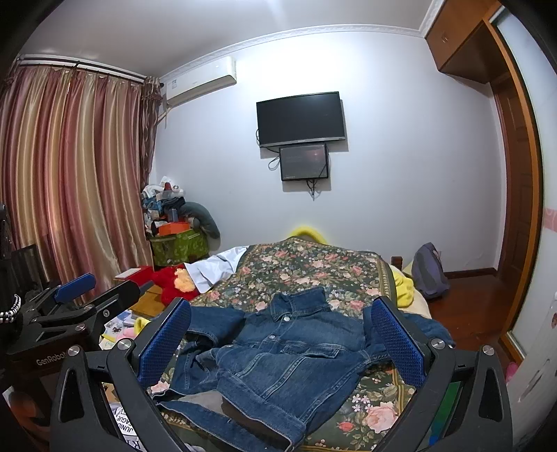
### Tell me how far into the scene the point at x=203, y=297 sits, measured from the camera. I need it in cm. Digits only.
74.6

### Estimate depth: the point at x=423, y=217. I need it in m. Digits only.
1.578

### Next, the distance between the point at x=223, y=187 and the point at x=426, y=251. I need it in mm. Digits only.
1939

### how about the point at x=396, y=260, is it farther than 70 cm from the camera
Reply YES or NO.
YES

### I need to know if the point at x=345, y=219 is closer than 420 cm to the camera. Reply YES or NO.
YES

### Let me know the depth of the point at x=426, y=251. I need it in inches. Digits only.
58.9

